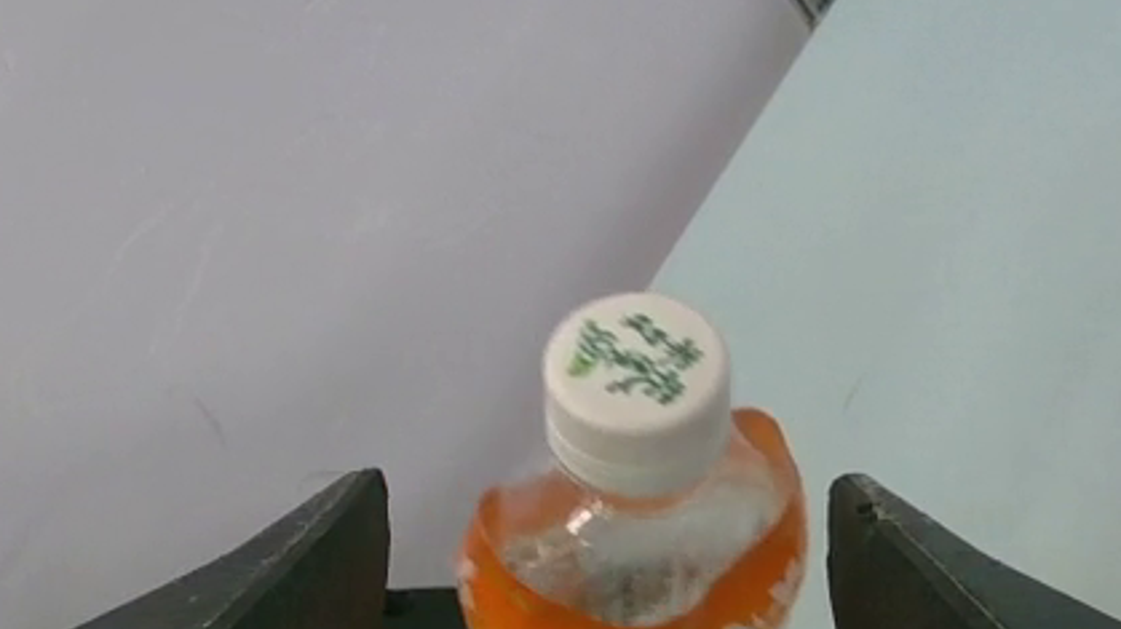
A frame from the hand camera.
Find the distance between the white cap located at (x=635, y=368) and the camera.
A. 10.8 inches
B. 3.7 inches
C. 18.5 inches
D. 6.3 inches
D. 6.3 inches
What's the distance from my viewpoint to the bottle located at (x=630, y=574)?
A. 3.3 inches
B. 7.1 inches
B. 7.1 inches
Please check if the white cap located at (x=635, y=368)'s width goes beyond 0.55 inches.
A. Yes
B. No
A. Yes
